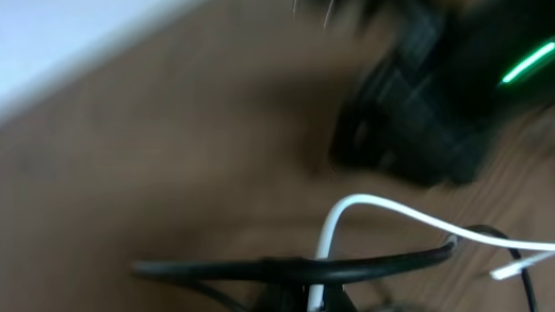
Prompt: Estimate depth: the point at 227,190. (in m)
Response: 0.338 metres

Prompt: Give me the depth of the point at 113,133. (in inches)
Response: 15.5 inches

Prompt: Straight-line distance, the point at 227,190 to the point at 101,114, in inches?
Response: 7.3 inches

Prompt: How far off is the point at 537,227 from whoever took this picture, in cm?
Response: 28.7 centimetres

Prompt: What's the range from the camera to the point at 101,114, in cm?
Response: 41.1 centimetres

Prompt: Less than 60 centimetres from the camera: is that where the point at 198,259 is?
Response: yes

